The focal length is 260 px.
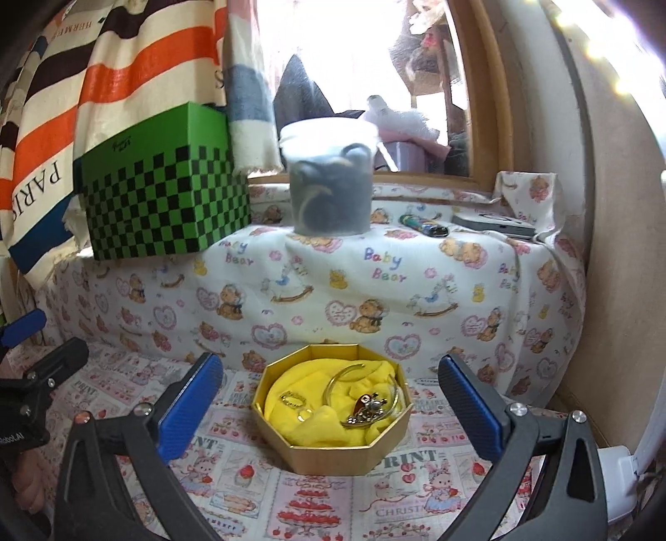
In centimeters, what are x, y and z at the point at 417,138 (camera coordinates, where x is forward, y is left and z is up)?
(33.9, -13.6, 22.5)

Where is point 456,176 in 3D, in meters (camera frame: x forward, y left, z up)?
(0.326, -0.188, 0.157)

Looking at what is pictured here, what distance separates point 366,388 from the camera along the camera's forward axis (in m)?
0.202

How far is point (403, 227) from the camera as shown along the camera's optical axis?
256mm

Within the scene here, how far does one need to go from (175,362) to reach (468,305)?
1.081 ft

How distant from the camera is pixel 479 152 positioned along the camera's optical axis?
301 mm

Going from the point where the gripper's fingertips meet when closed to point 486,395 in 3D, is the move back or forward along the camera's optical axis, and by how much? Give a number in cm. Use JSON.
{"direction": "back", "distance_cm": 5.9}

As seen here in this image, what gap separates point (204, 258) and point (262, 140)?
13.0cm

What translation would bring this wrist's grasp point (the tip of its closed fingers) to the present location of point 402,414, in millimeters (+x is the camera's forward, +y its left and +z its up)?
(23, -48, -55)

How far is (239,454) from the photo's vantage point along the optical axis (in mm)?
155

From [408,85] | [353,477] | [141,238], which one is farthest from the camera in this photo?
[408,85]

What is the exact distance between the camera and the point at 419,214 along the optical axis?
28.8 cm

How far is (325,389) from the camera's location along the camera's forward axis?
8.36 inches

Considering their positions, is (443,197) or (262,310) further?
(443,197)

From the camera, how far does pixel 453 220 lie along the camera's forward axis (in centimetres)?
27.8

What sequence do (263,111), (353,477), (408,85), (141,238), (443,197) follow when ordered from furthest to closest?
1. (408,85)
2. (443,197)
3. (263,111)
4. (141,238)
5. (353,477)

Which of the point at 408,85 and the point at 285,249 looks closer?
the point at 285,249

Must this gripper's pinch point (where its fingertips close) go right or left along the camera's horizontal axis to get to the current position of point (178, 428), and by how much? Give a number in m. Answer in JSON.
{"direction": "left", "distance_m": 0.052}

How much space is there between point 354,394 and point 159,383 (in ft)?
0.695

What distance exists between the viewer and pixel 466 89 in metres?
0.271

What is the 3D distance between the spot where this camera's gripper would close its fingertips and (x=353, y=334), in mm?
108

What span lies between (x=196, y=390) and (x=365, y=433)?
0.136m

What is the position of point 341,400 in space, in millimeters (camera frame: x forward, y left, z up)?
(207, -9, -105)

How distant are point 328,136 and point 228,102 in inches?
4.51

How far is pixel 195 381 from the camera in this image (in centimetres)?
8.3

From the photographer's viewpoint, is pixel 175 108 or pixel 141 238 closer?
pixel 175 108

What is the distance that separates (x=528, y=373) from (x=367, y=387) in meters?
0.229
